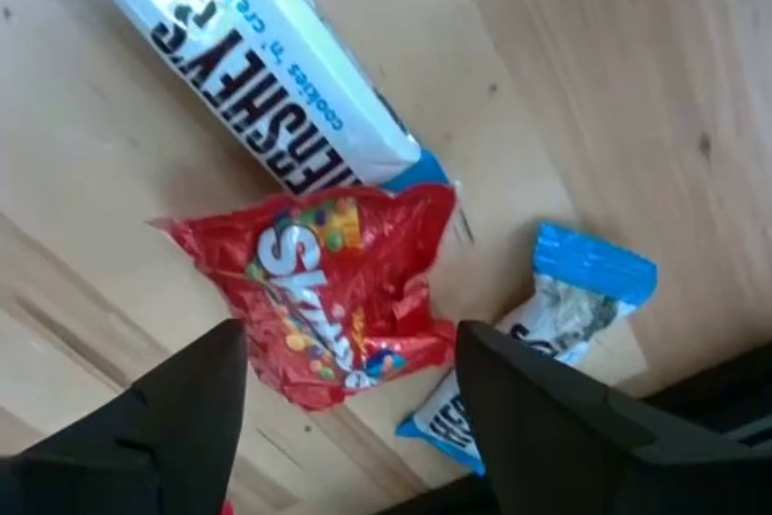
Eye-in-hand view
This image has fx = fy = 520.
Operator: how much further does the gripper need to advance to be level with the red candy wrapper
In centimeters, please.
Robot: 1.2 centimeters
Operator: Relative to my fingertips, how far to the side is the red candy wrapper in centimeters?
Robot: 1.0 centimeters left
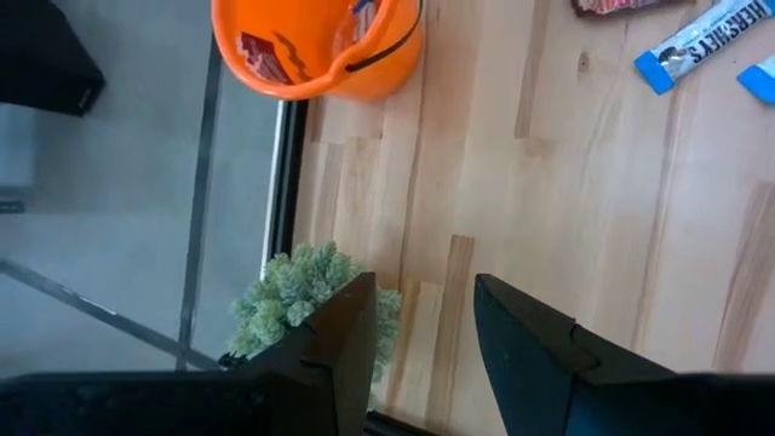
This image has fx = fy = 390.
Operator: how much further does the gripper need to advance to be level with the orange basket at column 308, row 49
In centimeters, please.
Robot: 33.4 centimeters
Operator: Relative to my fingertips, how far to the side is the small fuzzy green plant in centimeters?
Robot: 8.0 centimeters left
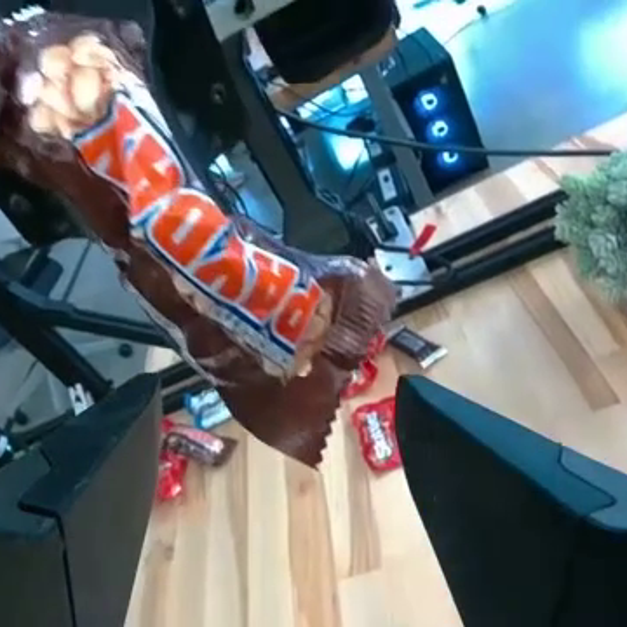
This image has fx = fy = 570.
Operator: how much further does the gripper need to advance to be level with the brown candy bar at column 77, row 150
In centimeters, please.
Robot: 1.0 centimeters
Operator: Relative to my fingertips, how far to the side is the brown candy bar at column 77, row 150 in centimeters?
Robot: 4.0 centimeters left
